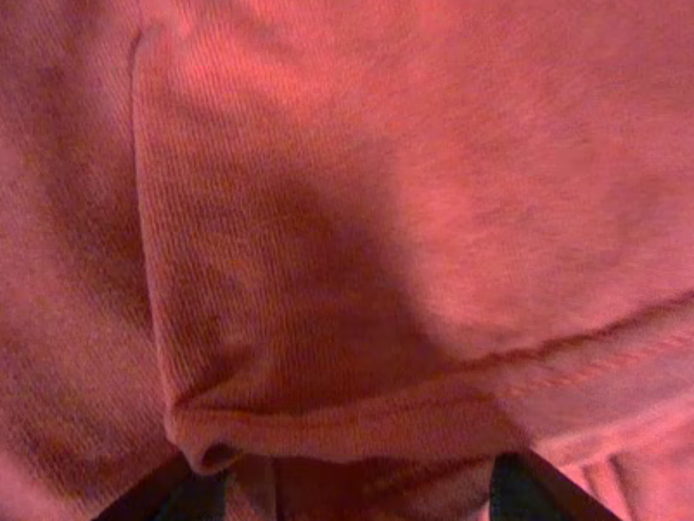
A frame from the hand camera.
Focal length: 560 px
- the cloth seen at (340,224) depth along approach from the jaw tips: 0.7 in.
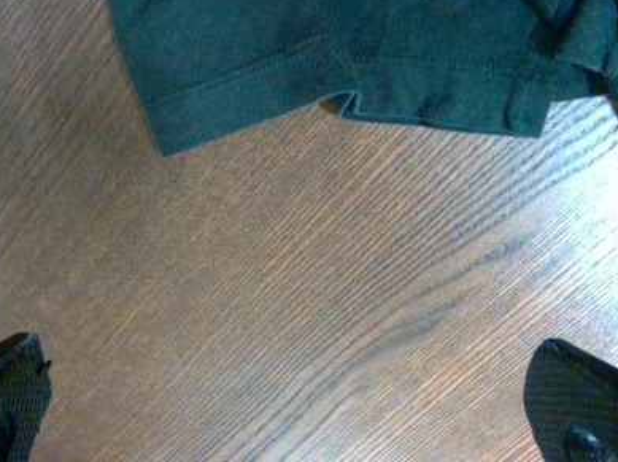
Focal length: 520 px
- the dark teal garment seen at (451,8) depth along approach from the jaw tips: 5.3 in.
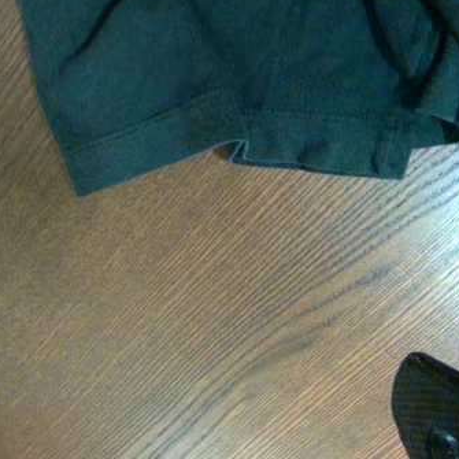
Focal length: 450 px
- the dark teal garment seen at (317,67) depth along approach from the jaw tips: 5.3 in.
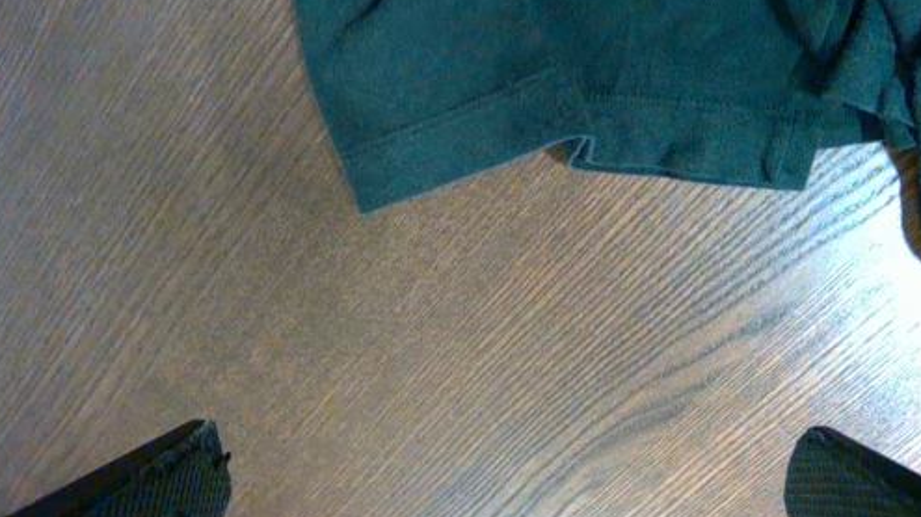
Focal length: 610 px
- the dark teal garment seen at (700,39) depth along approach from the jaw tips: 5.3 in.
